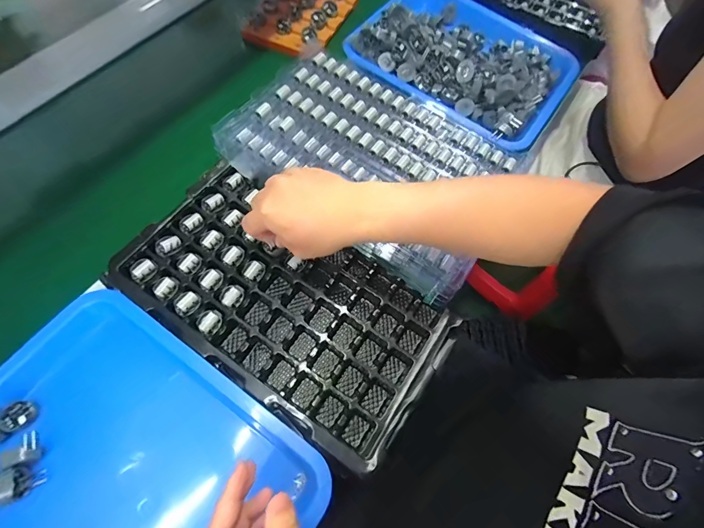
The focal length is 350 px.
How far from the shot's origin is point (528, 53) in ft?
1.919

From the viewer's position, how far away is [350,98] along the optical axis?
49.3 centimetres

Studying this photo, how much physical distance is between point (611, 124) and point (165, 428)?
854 millimetres

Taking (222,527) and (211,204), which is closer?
(222,527)

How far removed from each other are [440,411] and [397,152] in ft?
1.119

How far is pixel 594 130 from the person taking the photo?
2.311ft

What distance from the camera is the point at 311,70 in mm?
515

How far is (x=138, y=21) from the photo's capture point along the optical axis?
128.1cm

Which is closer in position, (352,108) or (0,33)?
(352,108)

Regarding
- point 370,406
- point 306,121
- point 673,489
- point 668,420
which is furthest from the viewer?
point 306,121

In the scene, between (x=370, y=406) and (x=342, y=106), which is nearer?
(x=370, y=406)

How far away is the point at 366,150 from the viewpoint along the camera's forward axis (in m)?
0.465

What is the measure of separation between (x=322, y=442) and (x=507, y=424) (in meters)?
0.224

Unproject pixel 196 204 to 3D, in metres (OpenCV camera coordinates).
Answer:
(-0.191, -0.073, 0.424)

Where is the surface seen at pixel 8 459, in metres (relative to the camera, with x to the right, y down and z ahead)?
(-0.329, 0.188, 0.332)

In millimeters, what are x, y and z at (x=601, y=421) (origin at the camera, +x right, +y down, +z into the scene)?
(196, 123, 273)

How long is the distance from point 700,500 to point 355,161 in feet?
1.387

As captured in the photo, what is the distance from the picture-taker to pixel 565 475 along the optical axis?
0.277m

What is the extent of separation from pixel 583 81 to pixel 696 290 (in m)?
0.827

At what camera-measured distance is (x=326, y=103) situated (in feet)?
1.606

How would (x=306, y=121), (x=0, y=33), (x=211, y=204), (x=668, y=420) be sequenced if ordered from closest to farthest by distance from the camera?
(x=668, y=420)
(x=211, y=204)
(x=306, y=121)
(x=0, y=33)

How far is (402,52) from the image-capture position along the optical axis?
52.6 cm

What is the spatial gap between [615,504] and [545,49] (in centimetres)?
63.9
